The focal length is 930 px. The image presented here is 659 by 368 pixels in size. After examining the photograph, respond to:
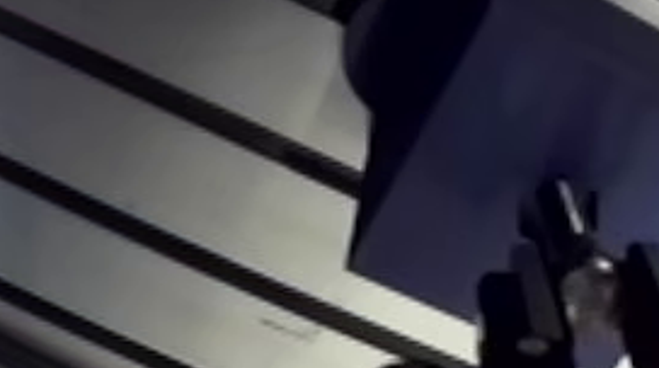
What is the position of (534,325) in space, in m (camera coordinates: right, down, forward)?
(0.032, 0.022, 0.143)

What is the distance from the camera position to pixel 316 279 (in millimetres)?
309

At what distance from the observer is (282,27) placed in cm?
27.1

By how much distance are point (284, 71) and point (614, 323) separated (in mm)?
138

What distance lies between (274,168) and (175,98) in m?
0.039

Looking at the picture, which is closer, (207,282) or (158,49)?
(158,49)

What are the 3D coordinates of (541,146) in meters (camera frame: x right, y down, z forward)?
(0.047, -0.008, 0.201)

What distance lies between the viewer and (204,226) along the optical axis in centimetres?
30.5

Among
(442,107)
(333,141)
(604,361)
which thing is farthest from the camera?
(333,141)

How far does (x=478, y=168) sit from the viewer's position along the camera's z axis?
0.675 feet

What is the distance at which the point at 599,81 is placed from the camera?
7.60 inches

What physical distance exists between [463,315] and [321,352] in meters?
0.109

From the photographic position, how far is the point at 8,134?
0.977 ft

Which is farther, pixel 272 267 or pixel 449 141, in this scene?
pixel 272 267

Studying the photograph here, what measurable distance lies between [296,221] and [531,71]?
0.405 feet

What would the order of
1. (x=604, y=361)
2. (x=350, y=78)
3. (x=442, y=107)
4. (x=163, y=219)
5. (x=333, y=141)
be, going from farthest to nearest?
(x=163, y=219)
(x=333, y=141)
(x=350, y=78)
(x=604, y=361)
(x=442, y=107)

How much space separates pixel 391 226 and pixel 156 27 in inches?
4.20

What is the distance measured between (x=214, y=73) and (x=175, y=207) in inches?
1.94

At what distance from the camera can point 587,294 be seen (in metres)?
0.171

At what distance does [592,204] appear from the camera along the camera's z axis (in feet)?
0.672

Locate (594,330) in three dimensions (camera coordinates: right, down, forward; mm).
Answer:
(50, 28, 169)

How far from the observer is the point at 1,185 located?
0.307 metres

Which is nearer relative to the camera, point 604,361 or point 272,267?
point 604,361
